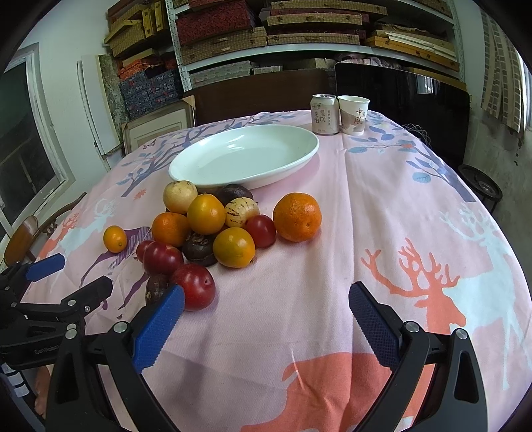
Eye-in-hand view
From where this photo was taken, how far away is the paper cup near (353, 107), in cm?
34.5 centimeters
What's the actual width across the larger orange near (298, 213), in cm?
4.5 centimeters
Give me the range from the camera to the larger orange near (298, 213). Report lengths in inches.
7.1 inches
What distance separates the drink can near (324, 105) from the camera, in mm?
368 millimeters
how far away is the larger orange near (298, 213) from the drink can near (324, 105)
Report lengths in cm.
32.3 centimeters
